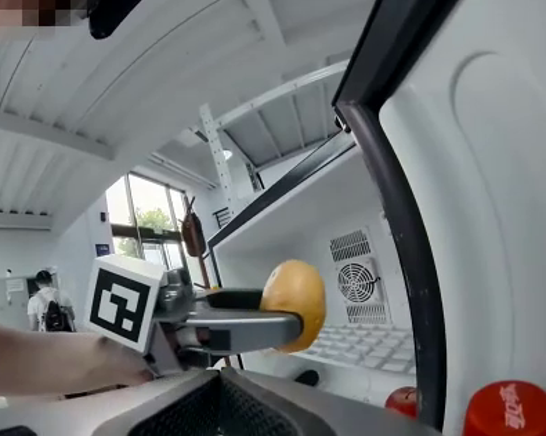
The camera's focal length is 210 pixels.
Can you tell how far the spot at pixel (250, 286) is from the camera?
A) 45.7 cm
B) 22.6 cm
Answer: A)
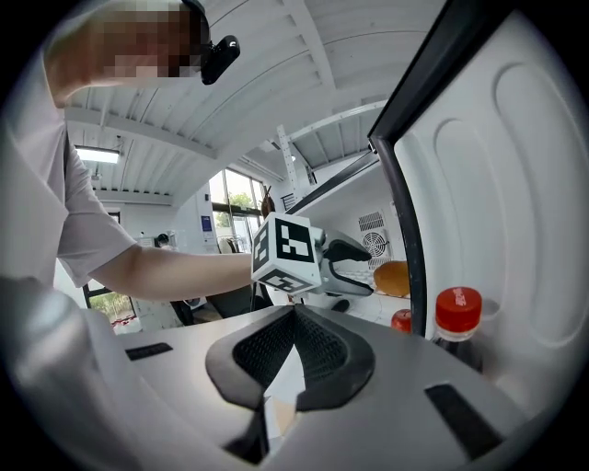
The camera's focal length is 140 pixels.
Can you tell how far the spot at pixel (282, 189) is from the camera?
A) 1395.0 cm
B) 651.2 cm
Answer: B)
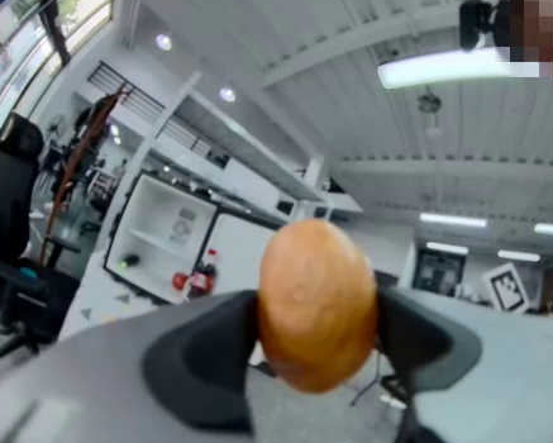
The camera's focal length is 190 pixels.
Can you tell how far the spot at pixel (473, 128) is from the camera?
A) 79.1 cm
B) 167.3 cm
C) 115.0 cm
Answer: C)
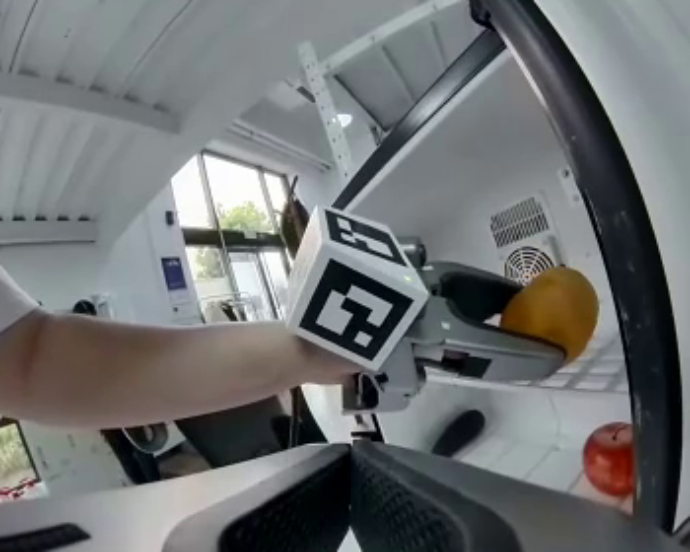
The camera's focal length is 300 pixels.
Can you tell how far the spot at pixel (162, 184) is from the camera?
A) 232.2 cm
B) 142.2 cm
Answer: A)
